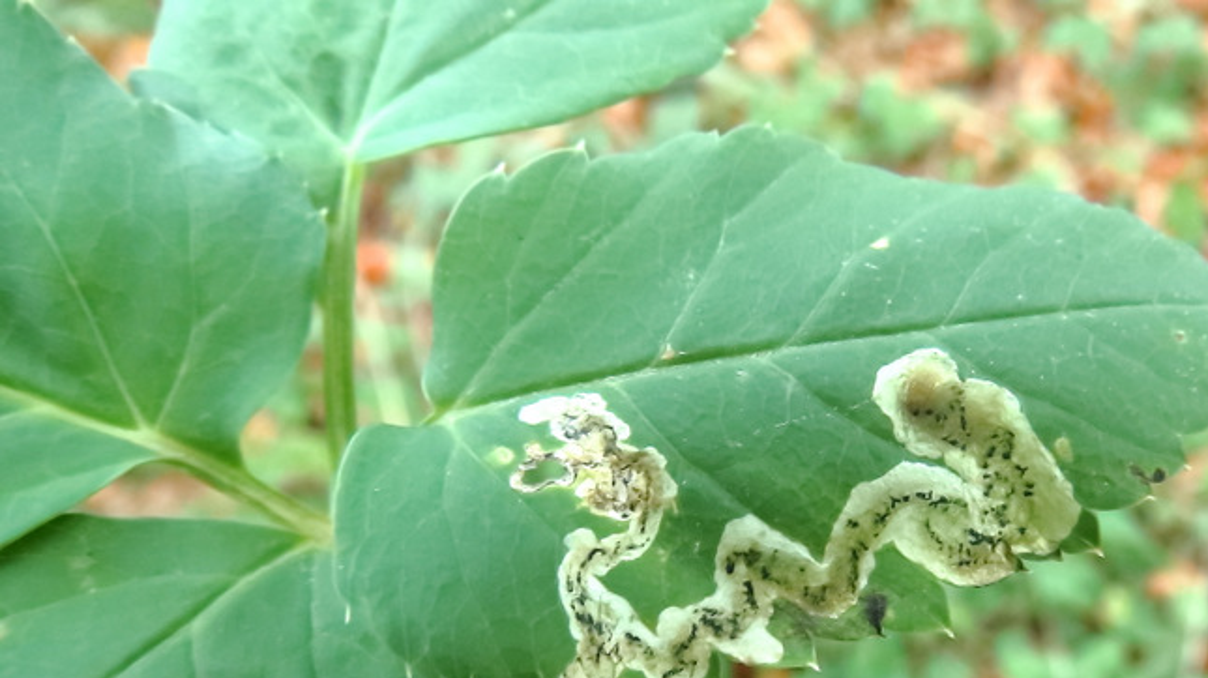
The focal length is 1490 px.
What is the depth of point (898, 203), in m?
0.094
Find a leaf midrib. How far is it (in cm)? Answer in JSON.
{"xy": [798, 347], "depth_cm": 9.2}
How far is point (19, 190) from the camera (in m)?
0.092
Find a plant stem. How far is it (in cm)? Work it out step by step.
Pixel: (341, 313)
Edge pixels: (334, 467), (349, 163)
Size in the image = sqrt((349 - 334)^2 + (467 - 163)^2) = 304 px
Real size: about 2.1 cm
Distance = focal length * real size / size in the image = 1490 * 2.1 / 304 = 10.3 cm
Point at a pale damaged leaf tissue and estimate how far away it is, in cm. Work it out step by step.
Pixel: (765, 562)
Edge pixels: (562, 579), (1057, 467)
Size in the image = sqrt((1057 - 562)^2 + (579 - 467)^2) = 508 px
Real size: about 3.1 cm
Distance = focal length * real size / size in the image = 1490 * 3.1 / 508 = 9.1 cm
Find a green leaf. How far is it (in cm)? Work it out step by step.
Pixel: (748, 369)
Edge pixels: (343, 474), (1197, 257)
Size in the image = sqrt((1197 - 343)^2 + (474 - 257)^2) = 881 px
Real size: about 5.5 cm
Distance = focal length * real size / size in the image = 1490 * 5.5 / 881 = 9.3 cm
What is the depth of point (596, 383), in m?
0.094
